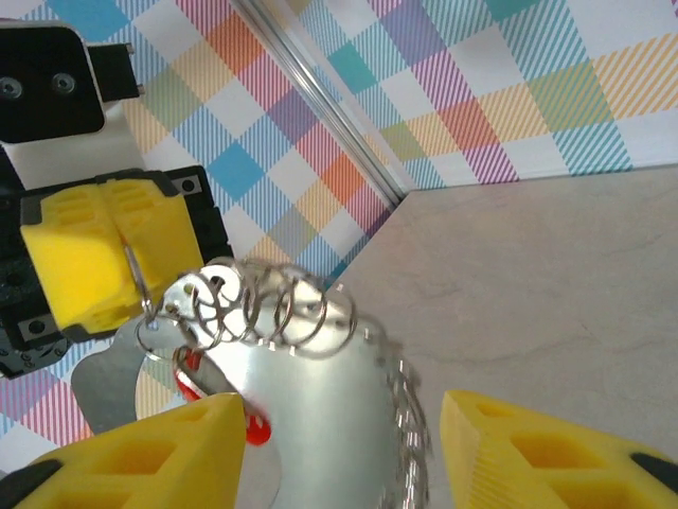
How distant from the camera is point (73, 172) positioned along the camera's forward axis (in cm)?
18.1

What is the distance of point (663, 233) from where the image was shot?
17.92 inches

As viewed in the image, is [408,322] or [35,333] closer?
[35,333]

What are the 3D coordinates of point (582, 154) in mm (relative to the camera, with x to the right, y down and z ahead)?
(357, -146, 593)

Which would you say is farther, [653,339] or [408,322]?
[408,322]

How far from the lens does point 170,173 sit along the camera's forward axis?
0.678 ft

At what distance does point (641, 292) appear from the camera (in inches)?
16.69

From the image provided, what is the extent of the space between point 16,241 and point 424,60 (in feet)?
2.086

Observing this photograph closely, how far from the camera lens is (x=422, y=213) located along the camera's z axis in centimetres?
84.6

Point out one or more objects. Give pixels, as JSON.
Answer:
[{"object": "keyring", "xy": [319, 403]}]

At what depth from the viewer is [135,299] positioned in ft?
0.405

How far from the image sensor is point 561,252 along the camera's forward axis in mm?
530

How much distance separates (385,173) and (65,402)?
77.3 cm

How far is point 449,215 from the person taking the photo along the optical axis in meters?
0.771

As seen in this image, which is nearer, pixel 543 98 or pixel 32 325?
pixel 32 325

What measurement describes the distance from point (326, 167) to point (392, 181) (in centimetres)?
16.3

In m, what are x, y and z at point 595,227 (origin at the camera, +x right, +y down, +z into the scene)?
(0.333, -0.036, 0.524)

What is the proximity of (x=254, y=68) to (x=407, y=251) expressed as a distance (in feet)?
1.560
